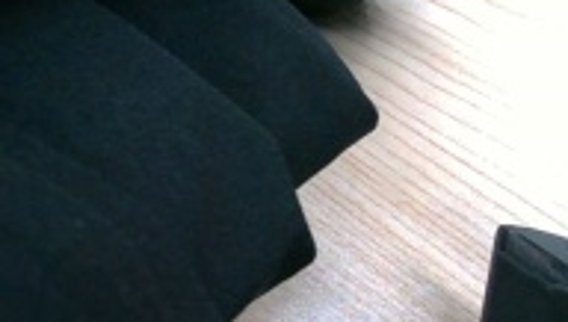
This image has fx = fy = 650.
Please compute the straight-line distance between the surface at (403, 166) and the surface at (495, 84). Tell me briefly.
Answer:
0.030 m or so.
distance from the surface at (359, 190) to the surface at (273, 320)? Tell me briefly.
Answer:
0.031 m or so.
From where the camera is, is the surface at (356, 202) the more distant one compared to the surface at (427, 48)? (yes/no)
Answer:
no
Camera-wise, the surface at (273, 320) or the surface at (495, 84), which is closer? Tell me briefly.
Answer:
The surface at (273, 320) is nearer the lens.
